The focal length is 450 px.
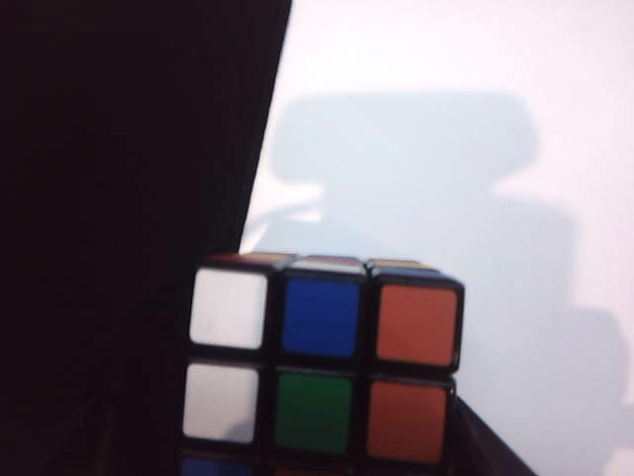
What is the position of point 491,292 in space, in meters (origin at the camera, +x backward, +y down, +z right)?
(-0.144, 0.018, 0.054)

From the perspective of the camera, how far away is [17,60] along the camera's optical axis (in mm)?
152

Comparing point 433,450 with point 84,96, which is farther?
point 84,96

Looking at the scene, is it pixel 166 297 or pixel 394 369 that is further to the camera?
pixel 166 297

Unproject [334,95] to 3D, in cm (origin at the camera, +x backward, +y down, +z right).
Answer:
(-14.7, -4.6, 0.4)

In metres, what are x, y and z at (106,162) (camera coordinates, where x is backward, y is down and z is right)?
(-0.150, -0.025, -0.072)

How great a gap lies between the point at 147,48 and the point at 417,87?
89mm

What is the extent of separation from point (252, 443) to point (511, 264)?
9.6 centimetres

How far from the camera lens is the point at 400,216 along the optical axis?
5.75 inches

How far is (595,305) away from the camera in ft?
0.465

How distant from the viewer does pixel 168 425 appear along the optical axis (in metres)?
0.149

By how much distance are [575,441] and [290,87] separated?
0.145 m

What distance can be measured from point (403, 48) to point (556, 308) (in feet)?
0.314

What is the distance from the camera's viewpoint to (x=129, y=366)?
15.0 cm

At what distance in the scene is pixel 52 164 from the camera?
0.152 metres

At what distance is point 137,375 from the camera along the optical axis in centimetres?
15.0

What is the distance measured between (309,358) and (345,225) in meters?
0.064

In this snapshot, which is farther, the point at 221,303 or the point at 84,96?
the point at 84,96

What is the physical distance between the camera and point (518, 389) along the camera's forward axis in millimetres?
144

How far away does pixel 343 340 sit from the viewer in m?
0.090

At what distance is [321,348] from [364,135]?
0.080m
